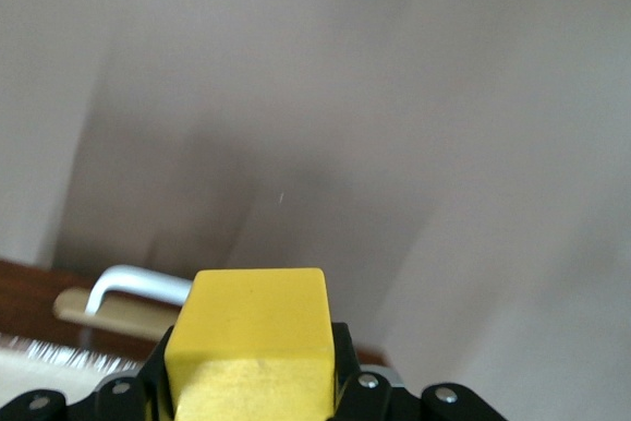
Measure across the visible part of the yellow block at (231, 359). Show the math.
True size ≈ 4.8 cm
Endpoints: (166, 359), (334, 359)
Size in pixels = 334 - 166 = 168 px
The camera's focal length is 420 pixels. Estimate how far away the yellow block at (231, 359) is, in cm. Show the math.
Distance = focal length × true size / size in pixels = 420 × 4.8 / 168 = 12.0 cm
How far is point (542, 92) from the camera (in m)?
0.405
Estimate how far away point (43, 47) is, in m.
0.347
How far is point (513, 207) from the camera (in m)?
0.449
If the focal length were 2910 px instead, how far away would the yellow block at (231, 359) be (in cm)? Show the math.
Distance = focal length × true size / size in pixels = 2910 × 4.8 / 168 = 83.1 cm
